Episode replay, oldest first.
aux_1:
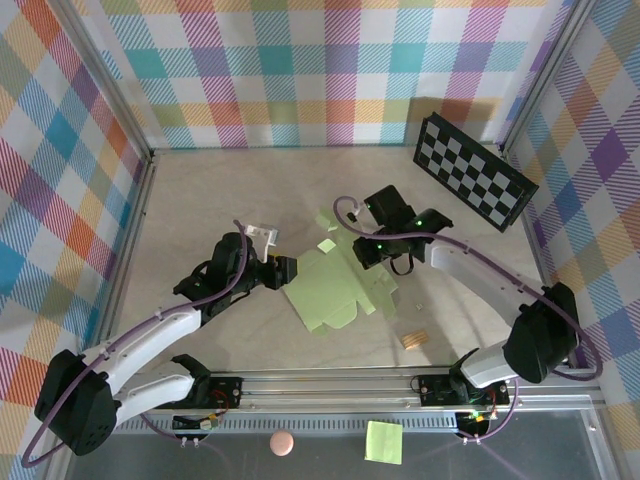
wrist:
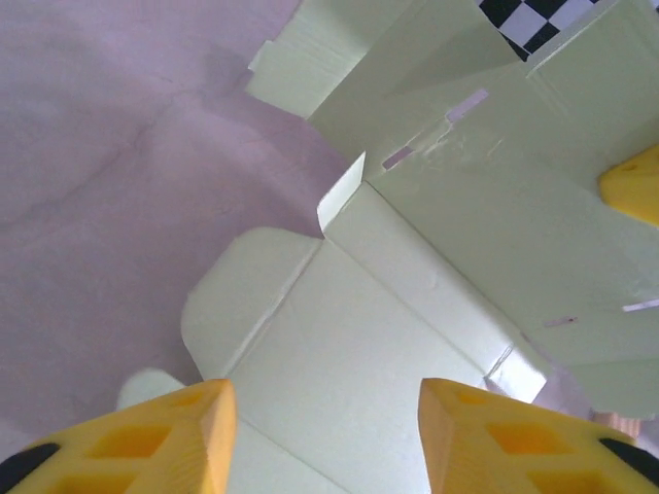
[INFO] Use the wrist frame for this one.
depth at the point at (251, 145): 303 millimetres
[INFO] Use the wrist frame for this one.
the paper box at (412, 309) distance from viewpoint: 237 millimetres
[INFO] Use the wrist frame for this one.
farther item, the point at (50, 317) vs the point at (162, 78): the point at (162, 78)
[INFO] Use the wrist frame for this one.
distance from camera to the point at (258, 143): 306 millimetres
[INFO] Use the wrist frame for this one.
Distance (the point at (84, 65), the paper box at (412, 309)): 271 millimetres
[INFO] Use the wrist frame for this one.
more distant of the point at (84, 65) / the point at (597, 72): the point at (84, 65)
